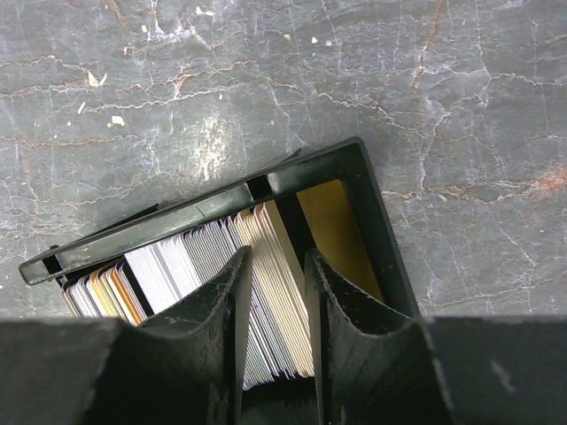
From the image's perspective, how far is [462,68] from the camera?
0.532 ft

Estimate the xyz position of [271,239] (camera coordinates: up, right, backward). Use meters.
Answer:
(-0.011, -0.004, -0.149)

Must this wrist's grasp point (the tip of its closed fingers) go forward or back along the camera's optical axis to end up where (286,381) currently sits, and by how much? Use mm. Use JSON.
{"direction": "forward", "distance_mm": 21}

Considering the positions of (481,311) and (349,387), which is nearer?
(349,387)

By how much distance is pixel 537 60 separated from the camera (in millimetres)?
156

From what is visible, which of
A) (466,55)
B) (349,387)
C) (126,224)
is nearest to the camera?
(349,387)

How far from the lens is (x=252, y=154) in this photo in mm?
189

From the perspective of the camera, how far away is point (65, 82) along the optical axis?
197 millimetres

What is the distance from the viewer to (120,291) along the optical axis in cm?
16.6

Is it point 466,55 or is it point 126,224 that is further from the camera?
point 466,55

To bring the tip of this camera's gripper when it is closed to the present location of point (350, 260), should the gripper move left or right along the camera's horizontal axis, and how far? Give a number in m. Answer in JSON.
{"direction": "right", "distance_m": 0.032}

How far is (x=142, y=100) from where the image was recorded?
7.54 inches

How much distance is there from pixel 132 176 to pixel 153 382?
18.2 centimetres

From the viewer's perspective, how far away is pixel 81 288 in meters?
0.169

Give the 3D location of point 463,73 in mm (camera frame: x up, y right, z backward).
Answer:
(66, 86, -162)

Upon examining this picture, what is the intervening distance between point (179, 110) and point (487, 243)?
0.180 metres

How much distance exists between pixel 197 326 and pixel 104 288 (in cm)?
11.7

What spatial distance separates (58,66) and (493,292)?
0.273 metres

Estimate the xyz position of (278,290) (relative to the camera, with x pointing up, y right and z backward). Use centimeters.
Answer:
(-3.5, -0.2, -15.7)

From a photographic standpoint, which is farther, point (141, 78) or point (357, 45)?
point (141, 78)

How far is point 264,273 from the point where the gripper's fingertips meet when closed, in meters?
0.012

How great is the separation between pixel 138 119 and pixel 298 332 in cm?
14.4

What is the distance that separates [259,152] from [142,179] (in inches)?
2.87

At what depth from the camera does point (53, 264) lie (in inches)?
5.25

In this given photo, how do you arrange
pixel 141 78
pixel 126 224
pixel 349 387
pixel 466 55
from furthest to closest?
pixel 141 78 > pixel 466 55 > pixel 126 224 > pixel 349 387

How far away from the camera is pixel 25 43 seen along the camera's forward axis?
194mm

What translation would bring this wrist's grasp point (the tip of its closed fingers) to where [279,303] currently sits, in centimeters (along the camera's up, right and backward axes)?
(-2.3, 0.1, -0.9)
